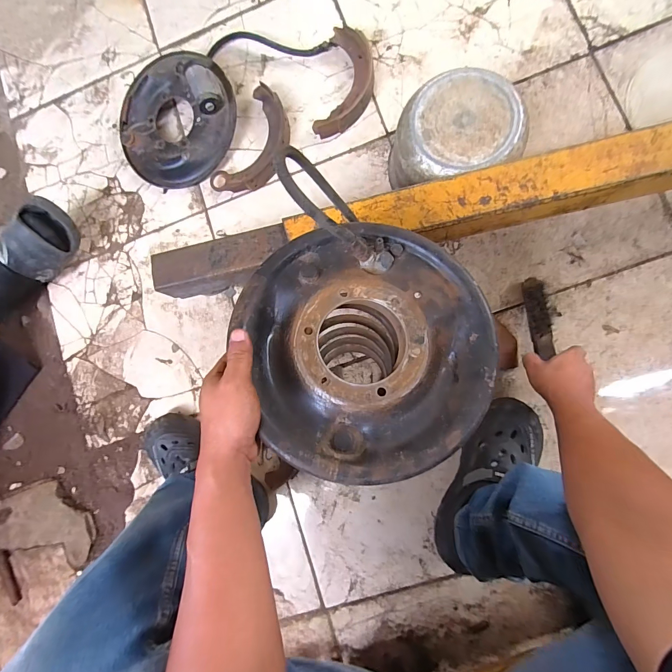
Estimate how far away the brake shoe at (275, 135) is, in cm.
72.0
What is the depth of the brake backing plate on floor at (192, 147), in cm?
73.0
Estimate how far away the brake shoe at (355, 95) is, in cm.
70.1
